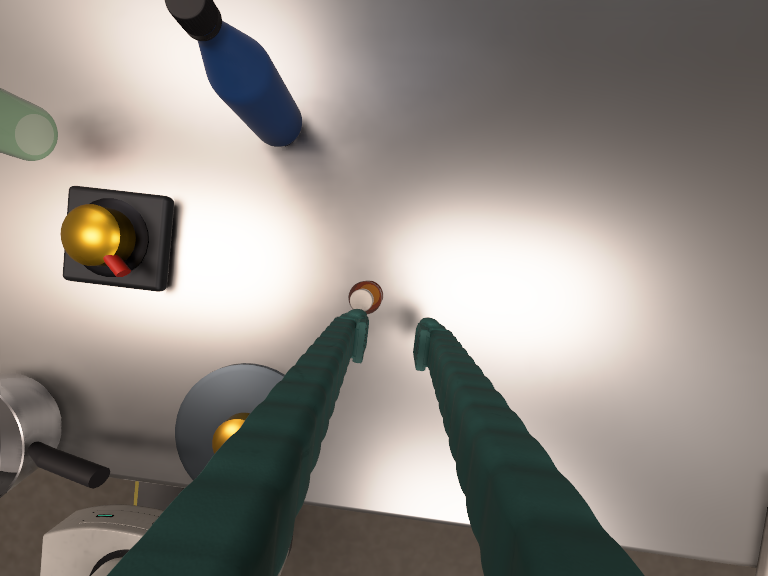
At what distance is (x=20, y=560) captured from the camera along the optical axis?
53.39 inches

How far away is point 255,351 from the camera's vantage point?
16.29 inches

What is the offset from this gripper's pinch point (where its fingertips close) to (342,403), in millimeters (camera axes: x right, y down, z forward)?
(-65, 110, 114)

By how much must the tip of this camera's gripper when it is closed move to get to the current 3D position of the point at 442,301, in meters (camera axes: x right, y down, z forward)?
(0.072, -0.032, 0.104)

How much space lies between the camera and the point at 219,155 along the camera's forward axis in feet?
1.33

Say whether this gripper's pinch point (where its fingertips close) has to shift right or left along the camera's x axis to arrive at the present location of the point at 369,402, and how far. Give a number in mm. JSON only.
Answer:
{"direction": "left", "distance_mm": 27}

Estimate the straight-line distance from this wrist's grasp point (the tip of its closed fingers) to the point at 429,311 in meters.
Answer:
0.12

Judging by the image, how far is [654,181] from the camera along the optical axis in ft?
1.27

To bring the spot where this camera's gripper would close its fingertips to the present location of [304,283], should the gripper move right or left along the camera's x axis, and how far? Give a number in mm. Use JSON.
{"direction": "left", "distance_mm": 116}

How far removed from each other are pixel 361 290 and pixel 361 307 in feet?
0.06

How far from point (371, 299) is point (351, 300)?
0.02m

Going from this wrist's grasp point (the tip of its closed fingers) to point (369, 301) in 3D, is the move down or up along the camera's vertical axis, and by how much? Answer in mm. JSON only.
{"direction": "up", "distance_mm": 36}

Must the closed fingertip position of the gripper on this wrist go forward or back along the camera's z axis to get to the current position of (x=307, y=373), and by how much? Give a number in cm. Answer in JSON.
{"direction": "back", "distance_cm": 16.0}

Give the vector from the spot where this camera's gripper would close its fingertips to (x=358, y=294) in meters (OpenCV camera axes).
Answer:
(-0.034, -0.044, 0.010)

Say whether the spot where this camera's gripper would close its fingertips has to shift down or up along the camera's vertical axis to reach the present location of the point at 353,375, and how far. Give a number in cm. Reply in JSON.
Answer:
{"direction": "down", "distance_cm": 7.1}

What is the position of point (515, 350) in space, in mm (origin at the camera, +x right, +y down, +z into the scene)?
(178, 85, 402)

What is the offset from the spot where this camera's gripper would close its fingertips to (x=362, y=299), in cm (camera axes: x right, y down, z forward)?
(-3.0, -3.8, 1.0)

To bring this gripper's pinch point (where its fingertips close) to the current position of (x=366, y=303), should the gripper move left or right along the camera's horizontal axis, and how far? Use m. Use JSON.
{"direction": "left", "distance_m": 0.025}

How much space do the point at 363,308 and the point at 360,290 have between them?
0.062 ft

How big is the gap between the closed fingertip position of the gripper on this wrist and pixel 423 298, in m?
0.12
